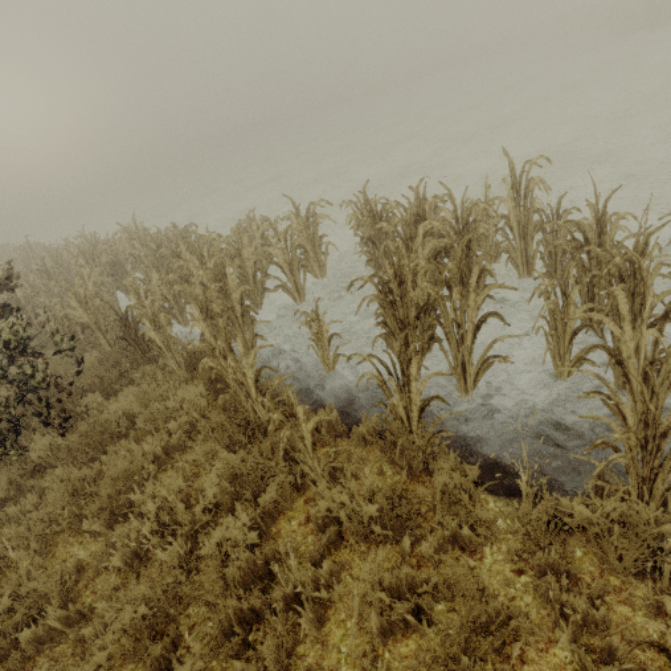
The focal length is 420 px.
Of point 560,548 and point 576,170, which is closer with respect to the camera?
point 560,548

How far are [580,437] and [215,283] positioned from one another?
180 inches

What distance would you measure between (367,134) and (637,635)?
95.6ft

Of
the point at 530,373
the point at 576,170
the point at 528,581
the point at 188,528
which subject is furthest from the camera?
the point at 576,170

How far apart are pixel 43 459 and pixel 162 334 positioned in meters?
2.25

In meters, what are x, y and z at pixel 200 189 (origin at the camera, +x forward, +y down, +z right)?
(29.22, -10.45, -9.71)

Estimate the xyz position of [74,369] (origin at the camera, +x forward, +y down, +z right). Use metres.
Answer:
(7.20, 0.61, -4.65)

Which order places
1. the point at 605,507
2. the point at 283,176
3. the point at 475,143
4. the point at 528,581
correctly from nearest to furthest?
the point at 605,507 → the point at 528,581 → the point at 475,143 → the point at 283,176

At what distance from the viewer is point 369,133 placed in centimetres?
2784

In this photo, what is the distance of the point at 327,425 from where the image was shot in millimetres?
4728

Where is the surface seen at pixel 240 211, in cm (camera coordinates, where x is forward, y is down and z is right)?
(1852, -561, -432)

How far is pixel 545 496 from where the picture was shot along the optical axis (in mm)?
3230

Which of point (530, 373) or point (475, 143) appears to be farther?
point (475, 143)

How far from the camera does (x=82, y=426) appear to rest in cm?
511

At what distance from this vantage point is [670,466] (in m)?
2.75

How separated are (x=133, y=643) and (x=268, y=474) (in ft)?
5.21

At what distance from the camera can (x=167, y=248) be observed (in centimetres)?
829

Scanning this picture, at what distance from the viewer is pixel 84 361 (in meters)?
6.86

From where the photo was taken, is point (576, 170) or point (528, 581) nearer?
point (528, 581)

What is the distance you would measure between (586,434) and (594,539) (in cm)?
128

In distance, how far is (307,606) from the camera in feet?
10.1

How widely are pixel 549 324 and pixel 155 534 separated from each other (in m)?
4.54
